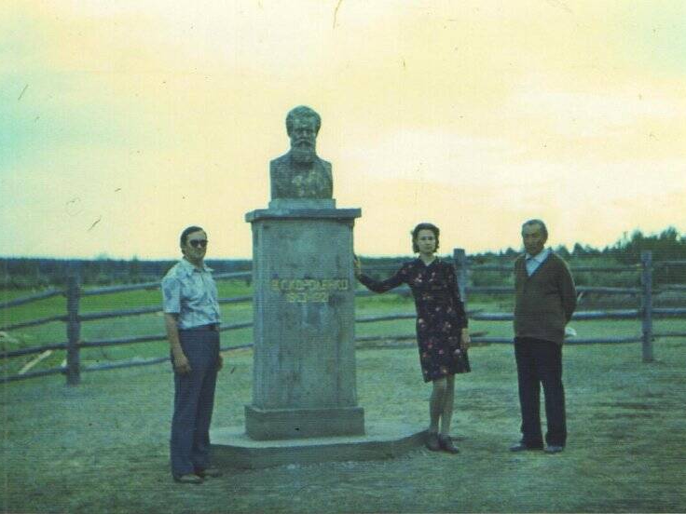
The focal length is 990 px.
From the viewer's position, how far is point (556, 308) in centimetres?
718

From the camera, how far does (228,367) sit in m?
15.1

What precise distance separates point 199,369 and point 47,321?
720 centimetres

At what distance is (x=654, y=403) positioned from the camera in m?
9.73

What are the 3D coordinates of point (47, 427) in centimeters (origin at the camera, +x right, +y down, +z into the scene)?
(-272, 157, 910)

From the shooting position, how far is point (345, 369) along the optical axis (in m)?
7.18

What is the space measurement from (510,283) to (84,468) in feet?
70.1

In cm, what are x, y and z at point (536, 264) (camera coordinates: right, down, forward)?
(142, 6, 726)

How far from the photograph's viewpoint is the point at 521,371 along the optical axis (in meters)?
7.37

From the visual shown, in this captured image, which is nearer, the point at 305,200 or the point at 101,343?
the point at 305,200

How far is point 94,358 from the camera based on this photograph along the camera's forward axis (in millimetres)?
13960

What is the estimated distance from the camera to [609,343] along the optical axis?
47.1ft

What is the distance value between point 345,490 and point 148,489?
1.24m

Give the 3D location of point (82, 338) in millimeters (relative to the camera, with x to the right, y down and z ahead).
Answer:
(-3677, 1151, 13959)

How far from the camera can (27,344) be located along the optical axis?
12.9 metres

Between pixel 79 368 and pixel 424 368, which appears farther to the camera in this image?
pixel 79 368

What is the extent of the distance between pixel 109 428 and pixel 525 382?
12.6ft

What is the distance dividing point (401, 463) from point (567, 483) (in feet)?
4.02

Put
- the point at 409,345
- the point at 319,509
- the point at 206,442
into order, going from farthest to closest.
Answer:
the point at 409,345
the point at 206,442
the point at 319,509

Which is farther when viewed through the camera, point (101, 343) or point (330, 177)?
point (101, 343)

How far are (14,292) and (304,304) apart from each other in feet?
25.1

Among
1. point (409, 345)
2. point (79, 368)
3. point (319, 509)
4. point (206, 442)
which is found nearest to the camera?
point (319, 509)

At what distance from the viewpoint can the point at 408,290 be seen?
16834 mm
